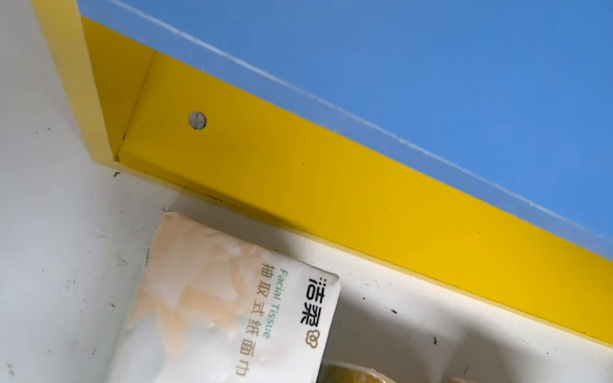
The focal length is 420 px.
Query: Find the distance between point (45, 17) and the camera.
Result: Roughly 11.8 cm from the viewpoint.
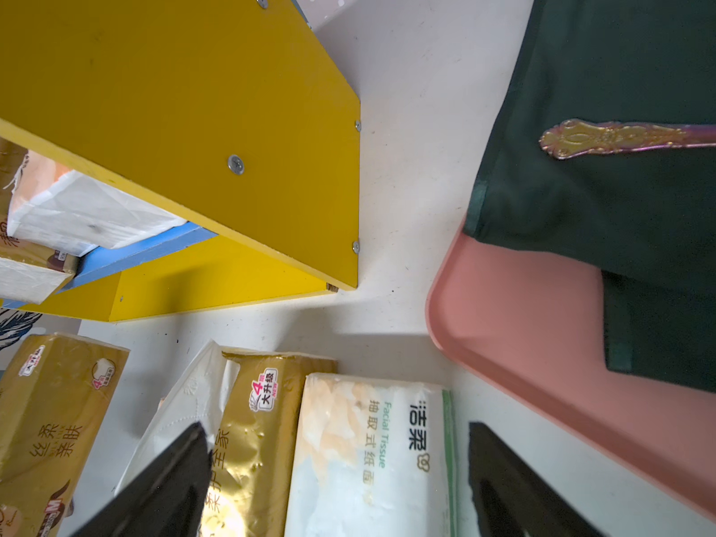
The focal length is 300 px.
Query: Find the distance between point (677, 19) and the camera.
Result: Roughly 19.3 cm from the viewpoint.
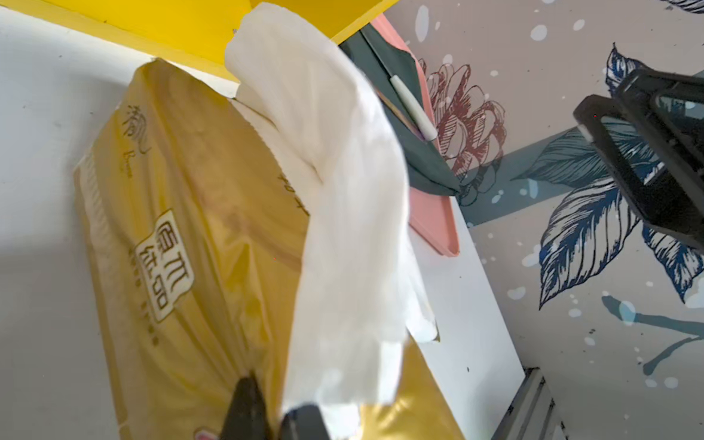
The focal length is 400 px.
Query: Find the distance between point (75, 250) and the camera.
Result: Roughly 16.0 cm from the viewpoint.
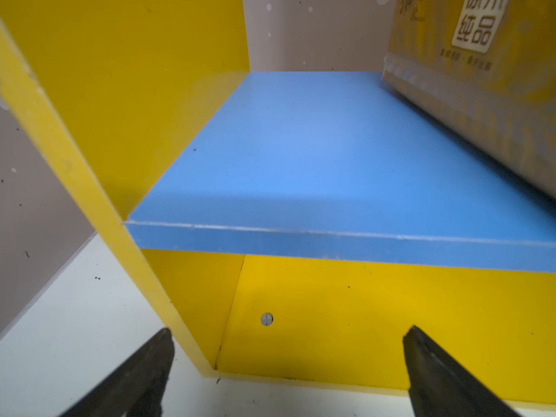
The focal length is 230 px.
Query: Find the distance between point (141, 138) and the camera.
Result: Roughly 8.7 cm from the viewpoint.
